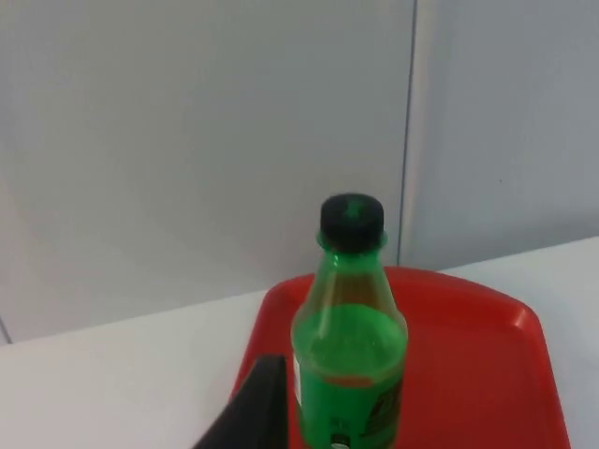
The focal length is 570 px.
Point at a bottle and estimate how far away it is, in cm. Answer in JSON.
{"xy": [348, 329], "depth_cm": 28.6}
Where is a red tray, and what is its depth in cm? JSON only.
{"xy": [479, 383], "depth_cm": 47.9}
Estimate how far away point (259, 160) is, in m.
0.51
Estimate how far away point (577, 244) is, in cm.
64.3
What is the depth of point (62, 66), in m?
0.41
